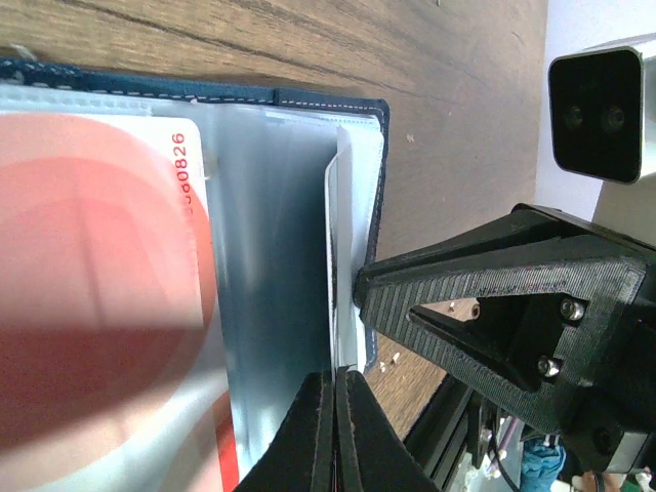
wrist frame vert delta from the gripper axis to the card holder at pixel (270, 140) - 5.5 centimetres up
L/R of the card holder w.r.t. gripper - left
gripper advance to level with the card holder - 2.7 centimetres
